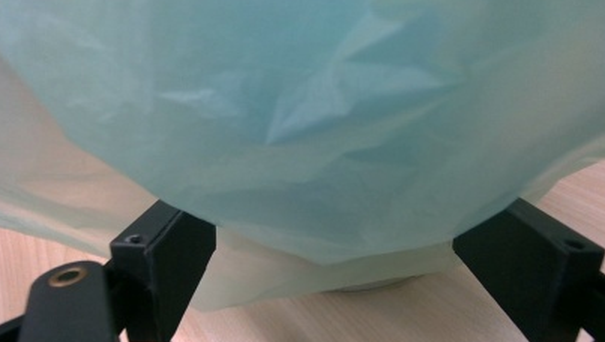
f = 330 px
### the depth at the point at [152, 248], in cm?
~6.4 centimeters

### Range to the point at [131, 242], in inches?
~2.6 inches

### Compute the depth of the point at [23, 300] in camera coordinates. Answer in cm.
~16.4 centimeters

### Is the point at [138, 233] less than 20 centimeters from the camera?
Yes

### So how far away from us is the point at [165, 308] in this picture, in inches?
~2.7 inches

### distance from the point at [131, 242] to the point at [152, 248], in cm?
~0.5 centimeters

